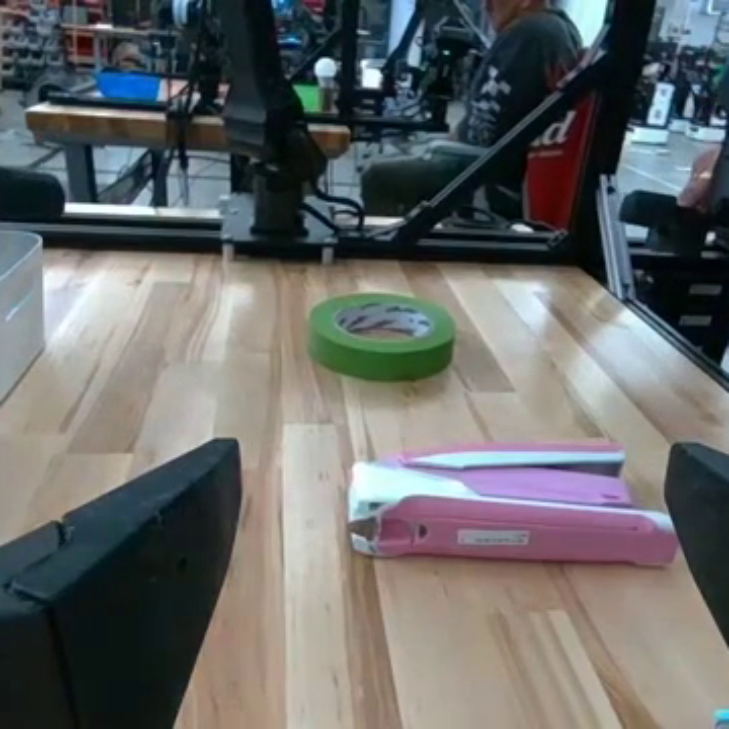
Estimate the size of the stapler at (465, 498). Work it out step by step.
Real span ≈ 15.2 cm
Edge pixels: (349, 495), (632, 504)
Apparent span = √((632 - 349)² + (504 - 495)²) = 283 px
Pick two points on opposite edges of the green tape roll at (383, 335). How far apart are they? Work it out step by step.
Real span ≈ 11.6 cm
Edge pixels: (310, 337), (454, 337)
Apparent span = 454 - 310 = 144 px
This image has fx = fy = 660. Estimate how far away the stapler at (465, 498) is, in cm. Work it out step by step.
Distance = focal length × real span / apparent span = 660 × 15.2 / 283 = 35.4 cm
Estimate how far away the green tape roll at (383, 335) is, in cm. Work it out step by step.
Distance = focal length × real span / apparent span = 660 × 11.6 / 144 = 53.2 cm
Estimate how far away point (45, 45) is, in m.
3.40
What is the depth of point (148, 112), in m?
1.73
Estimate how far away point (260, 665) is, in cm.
27.6
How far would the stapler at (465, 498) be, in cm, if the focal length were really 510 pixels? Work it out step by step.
Distance = focal length × real span / apparent span = 510 × 15.2 / 283 = 27.4 cm
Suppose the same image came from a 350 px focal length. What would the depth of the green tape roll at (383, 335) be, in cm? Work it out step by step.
Distance = focal length × real span / apparent span = 350 × 11.6 / 144 = 28.2 cm
